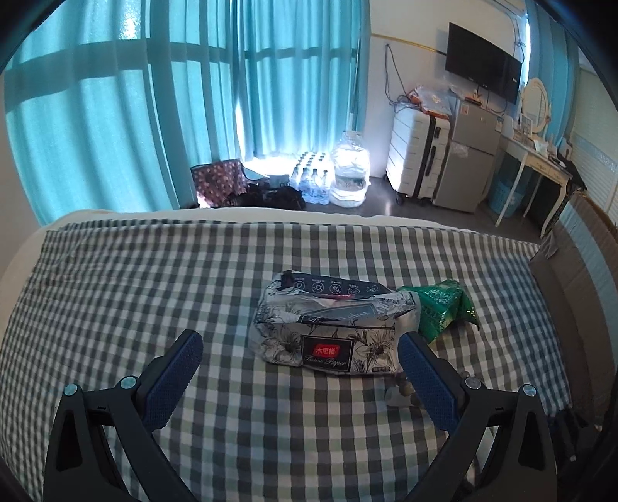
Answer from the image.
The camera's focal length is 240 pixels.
Question: From the camera, how far is the spot at 319,310? Roughly is fine. Use a full sentence.
Answer: Measured from the camera, the spot at 319,310 is 15cm away.

Question: Which is the far one, the spot at 458,362 or the spot at 418,408? Use a full sentence.
Answer: Of the spot at 458,362 and the spot at 418,408, the more distant from the viewpoint is the spot at 458,362.

Question: Is the distance from the camera to the spot at 167,89 greater than the distance to the spot at 456,182?
Answer: no

Question: Camera-to-spot at 420,146 range? Roughly is fine. Use a full sentence.
Answer: The spot at 420,146 appears at a camera distance of 115cm.

Question: What's the distance to the spot at 345,106 from the camera position? Roughly is fine. Use a full sentence.
Answer: The distance from the camera to the spot at 345,106 comes out to 143cm.

Question: How far is it from the spot at 456,182 over to the spot at 167,89? Roughly is fine. Use a full sentence.
Answer: The spot at 456,182 and the spot at 167,89 are 172cm apart.

